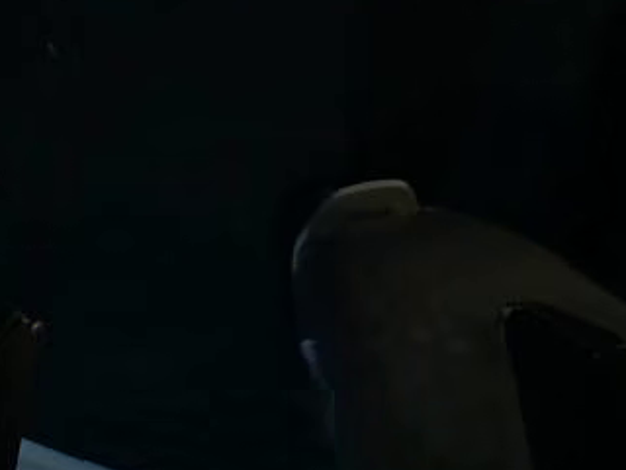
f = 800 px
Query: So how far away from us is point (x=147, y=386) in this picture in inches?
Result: ~25.0 inches
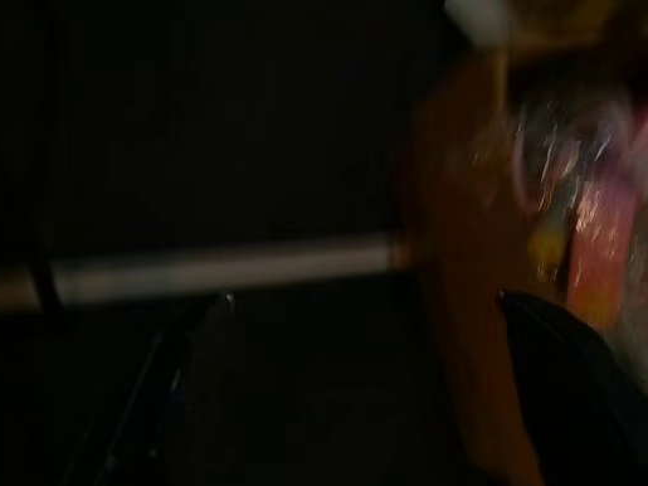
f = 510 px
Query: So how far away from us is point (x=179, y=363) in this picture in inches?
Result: ~3.2 inches
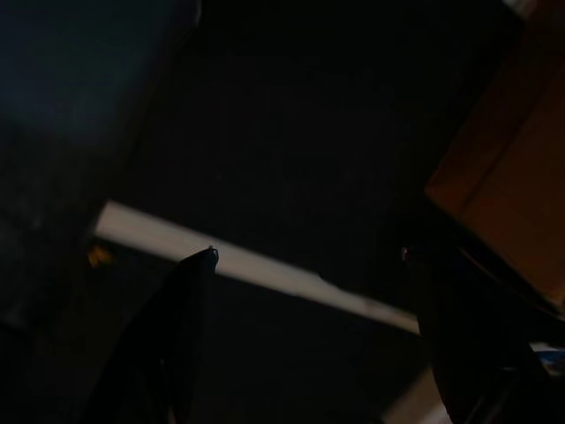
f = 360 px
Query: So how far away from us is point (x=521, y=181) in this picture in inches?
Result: ~17.6 inches
